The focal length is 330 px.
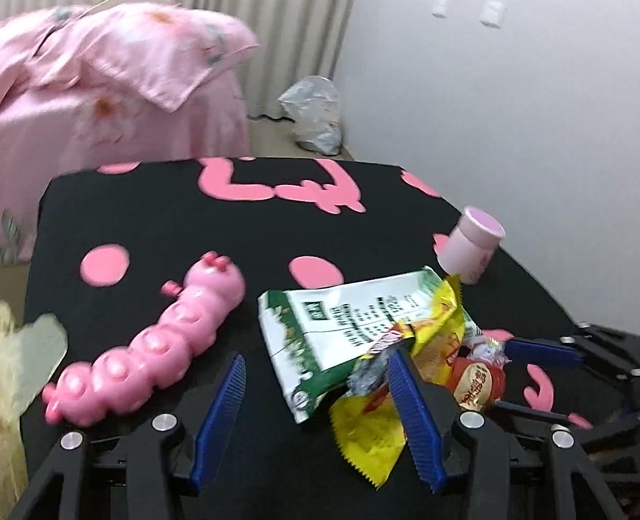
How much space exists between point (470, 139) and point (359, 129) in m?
0.831

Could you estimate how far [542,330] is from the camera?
0.301 metres

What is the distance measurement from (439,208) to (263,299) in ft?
1.150

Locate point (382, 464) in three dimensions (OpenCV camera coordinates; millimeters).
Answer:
(33, 106, 144)

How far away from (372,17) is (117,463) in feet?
6.384

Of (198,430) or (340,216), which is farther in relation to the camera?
(340,216)

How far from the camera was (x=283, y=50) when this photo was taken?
1.794 meters

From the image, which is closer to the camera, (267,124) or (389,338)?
(389,338)

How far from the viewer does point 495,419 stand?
148 mm

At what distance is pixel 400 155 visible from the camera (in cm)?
127.4

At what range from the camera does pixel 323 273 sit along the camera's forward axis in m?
0.265

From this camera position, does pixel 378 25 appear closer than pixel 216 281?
No

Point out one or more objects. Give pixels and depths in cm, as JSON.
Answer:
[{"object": "yellow wrapper", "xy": [371, 441], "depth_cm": 14.8}, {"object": "table", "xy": [148, 217], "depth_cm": 25.7}, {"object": "wrappers", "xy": [360, 324], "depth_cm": 19.2}, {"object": "pink caterpillar toy", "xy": [148, 350], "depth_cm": 14.2}]

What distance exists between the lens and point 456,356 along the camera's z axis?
19.3 centimetres

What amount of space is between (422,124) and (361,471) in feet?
4.008

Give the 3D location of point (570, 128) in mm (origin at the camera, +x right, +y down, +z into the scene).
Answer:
(584, -318, 551)

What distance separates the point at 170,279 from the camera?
21.2cm

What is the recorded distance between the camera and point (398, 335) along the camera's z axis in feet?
0.515
